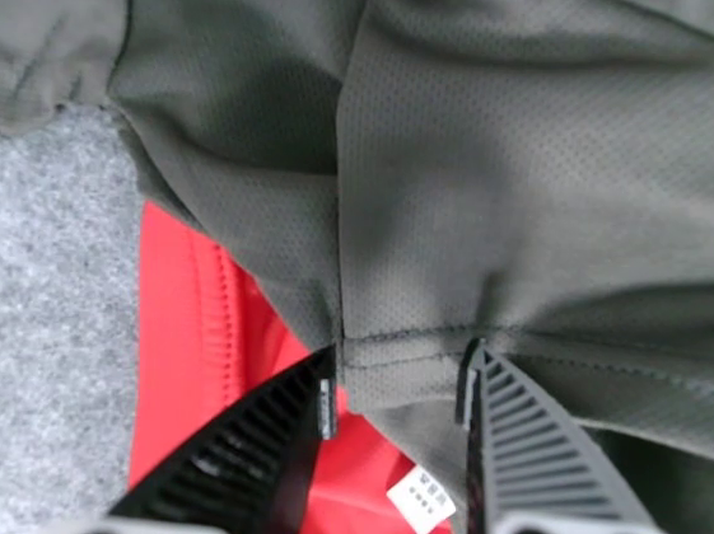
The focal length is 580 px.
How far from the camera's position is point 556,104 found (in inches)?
4.51

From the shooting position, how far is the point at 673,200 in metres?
0.118

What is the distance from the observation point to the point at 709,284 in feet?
0.409

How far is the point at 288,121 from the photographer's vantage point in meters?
0.132

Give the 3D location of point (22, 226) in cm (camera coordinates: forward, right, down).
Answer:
(14.6, -8.4, -1.0)

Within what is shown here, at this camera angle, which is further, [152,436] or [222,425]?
[152,436]

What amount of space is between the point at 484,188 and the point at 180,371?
3.44 inches

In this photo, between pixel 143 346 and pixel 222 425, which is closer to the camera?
pixel 222 425

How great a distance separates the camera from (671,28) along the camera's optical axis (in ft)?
0.383

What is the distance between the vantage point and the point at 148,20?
0.129 metres

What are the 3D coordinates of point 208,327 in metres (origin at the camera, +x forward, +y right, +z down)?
(0.141, -0.037, 0.015)

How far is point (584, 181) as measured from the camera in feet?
0.386

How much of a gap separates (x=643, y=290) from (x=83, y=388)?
0.143m

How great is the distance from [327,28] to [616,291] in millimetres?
85

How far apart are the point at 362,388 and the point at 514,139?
6.4cm

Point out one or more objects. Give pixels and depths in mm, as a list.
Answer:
- small white label (423,499): 147 mm

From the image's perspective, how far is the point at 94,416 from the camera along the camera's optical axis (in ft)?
0.523
